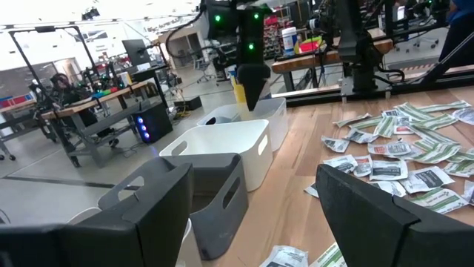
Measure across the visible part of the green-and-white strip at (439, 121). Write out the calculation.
True span: about 7.1 cm
Edge pixels: (420, 127), (454, 117)
Apparent span = sqrt((454 - 420)^2 + (127 - 117)^2) = 35 px
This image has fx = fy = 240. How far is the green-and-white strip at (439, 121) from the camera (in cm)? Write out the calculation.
Depth = focal length * true span / apparent span = 240 * 7.1 / 35 = 48.7 cm
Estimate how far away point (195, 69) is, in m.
5.872
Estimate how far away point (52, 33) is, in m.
3.387
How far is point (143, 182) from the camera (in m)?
0.437
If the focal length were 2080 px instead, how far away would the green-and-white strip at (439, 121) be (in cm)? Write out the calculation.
Depth = focal length * true span / apparent span = 2080 * 7.1 / 35 = 421.9 cm
